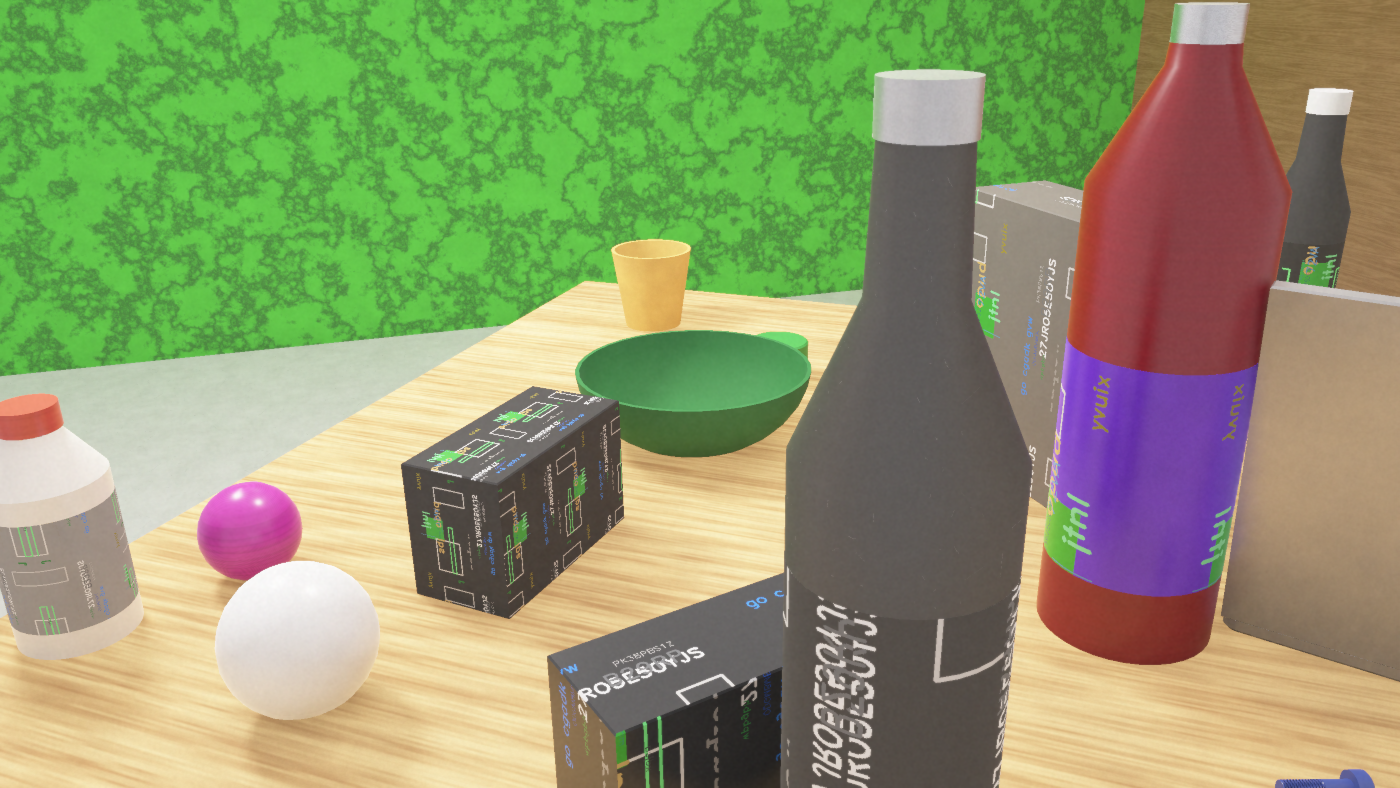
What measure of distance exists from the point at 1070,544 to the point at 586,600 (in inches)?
10.25

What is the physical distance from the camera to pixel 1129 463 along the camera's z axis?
0.514 metres

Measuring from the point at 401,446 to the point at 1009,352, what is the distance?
44.1cm

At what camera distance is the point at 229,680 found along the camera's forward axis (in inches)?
19.26

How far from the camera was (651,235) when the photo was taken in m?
3.741

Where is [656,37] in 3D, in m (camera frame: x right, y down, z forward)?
(-0.140, -1.147, 3.514)

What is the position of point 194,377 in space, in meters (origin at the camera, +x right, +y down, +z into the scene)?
(-1.515, -0.049, 3.274)

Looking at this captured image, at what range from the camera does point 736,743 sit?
0.428 m

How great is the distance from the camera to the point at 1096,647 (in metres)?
0.553

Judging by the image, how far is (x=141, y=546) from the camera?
67.6 centimetres

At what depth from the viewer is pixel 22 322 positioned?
3274 millimetres

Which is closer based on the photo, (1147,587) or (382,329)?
(1147,587)

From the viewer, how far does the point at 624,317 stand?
110.1cm

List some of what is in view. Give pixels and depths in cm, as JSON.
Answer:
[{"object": "bowl", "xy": [697, 385], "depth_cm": 87.3}, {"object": "box", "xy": [514, 498], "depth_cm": 58.0}]

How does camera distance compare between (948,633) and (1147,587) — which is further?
(1147,587)

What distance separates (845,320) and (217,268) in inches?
111.73

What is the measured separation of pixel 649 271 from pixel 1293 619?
24.87 inches
